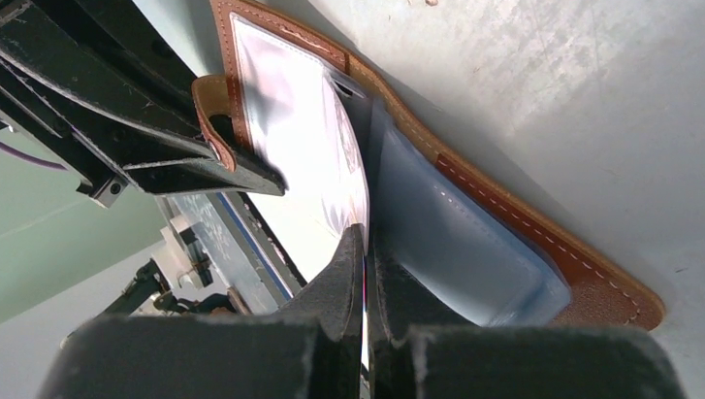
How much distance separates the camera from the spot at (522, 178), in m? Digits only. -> 0.094
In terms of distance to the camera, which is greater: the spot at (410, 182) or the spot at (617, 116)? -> spot at (410, 182)
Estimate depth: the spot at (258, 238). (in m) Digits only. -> 0.358
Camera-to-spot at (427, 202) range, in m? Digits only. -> 0.125
